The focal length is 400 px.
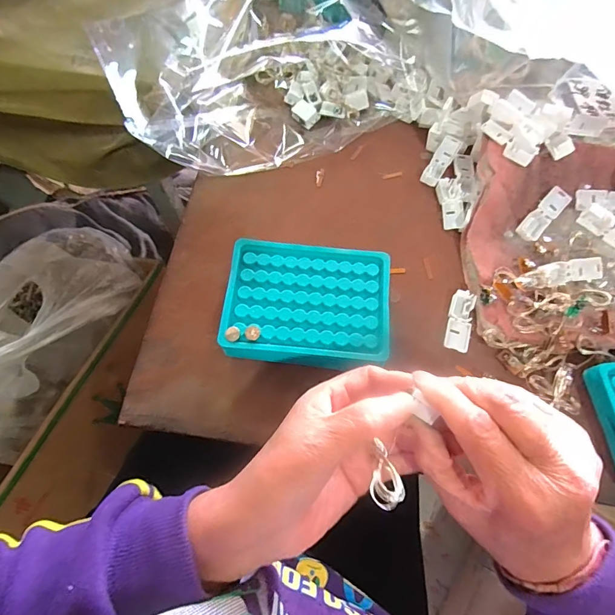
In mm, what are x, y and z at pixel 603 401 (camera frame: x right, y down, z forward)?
(236, 75, 319)

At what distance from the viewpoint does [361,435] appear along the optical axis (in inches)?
8.04

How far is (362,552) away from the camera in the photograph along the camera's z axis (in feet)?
1.67

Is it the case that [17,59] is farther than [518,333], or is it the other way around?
[17,59]

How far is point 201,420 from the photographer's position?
0.32 meters

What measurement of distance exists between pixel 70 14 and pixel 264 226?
0.35 meters

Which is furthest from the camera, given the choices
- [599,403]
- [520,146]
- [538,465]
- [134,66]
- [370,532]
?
[370,532]

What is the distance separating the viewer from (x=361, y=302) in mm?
328

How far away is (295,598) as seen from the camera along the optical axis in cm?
25.5

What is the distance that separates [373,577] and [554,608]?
34.1 centimetres

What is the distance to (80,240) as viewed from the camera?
70.6cm

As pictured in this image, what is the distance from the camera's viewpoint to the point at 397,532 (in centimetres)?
52.0

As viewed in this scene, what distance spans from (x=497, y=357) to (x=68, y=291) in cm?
48.1

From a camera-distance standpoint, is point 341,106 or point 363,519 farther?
point 363,519

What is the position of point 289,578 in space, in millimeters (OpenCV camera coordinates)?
(-12, 182, 269)

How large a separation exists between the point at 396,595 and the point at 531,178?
1.601 ft

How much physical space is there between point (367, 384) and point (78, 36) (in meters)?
0.49

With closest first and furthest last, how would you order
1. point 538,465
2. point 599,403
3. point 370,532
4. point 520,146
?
1. point 538,465
2. point 599,403
3. point 520,146
4. point 370,532

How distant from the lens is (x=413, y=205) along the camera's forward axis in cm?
40.7

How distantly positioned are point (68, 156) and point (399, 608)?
70.4 centimetres

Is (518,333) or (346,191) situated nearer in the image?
(518,333)

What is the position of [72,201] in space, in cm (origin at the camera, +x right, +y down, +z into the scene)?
(-47.9, -21.6, 81.4)

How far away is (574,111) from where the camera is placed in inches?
14.44
